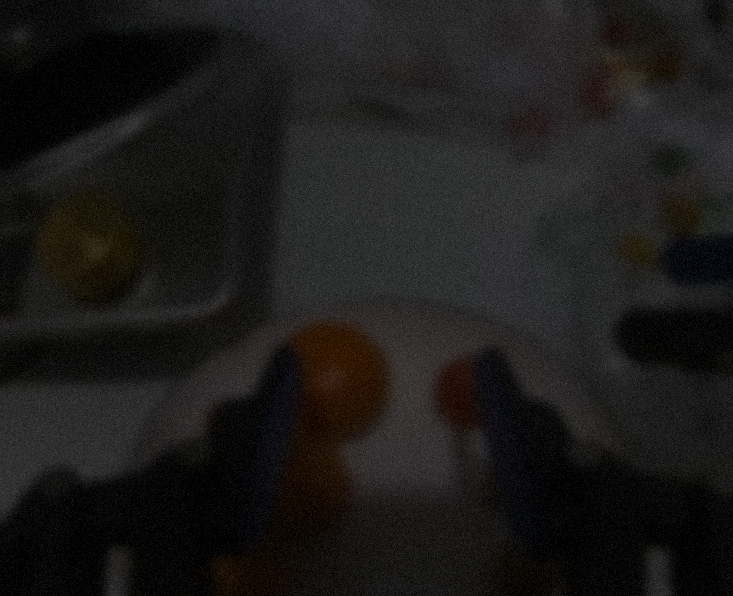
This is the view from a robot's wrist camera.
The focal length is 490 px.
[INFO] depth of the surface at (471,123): 13 inches
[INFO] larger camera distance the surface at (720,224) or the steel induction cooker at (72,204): the surface at (720,224)
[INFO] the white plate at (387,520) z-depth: 7 inches
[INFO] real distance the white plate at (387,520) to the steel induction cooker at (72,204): 7 inches
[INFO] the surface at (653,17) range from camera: 14 inches
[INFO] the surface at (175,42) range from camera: 12 inches
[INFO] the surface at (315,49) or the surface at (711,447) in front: the surface at (711,447)
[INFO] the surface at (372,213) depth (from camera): 12 inches
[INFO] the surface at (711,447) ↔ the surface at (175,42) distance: 16 inches
